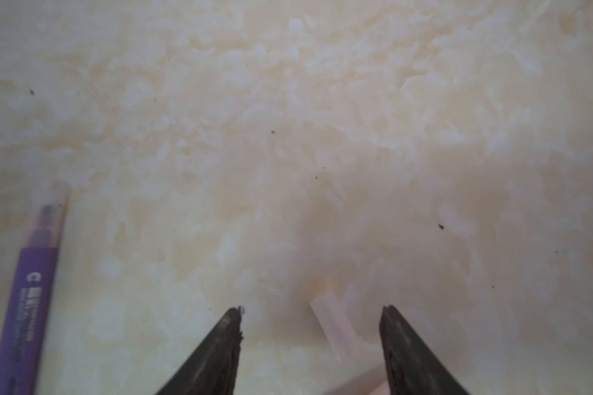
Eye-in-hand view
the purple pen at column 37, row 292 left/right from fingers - 0.165 m left.
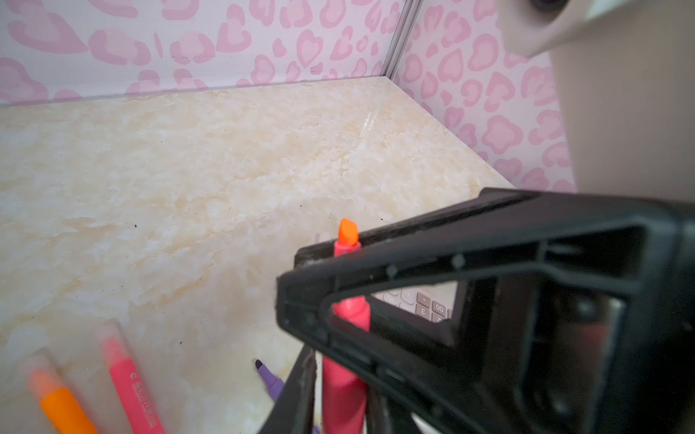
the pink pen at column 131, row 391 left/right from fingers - 0.165 m left.
